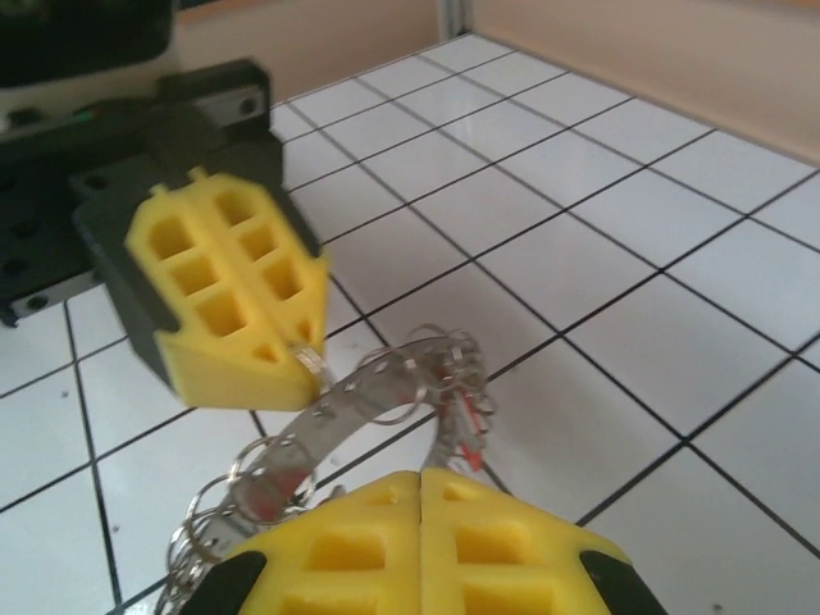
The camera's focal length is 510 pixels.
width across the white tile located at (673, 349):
9 centimeters
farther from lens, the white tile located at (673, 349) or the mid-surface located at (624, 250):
The mid-surface
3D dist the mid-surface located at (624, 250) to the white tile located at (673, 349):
10 centimeters
